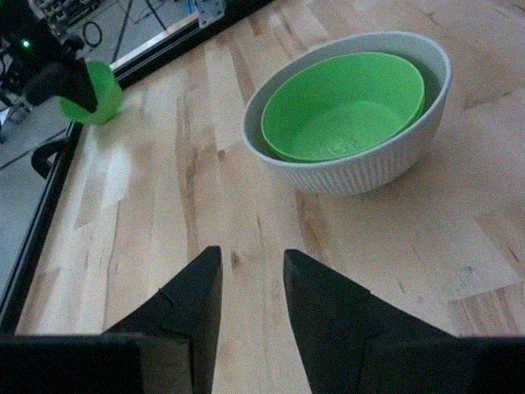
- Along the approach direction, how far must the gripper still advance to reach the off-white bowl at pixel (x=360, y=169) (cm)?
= 12.3
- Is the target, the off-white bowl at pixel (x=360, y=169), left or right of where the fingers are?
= right
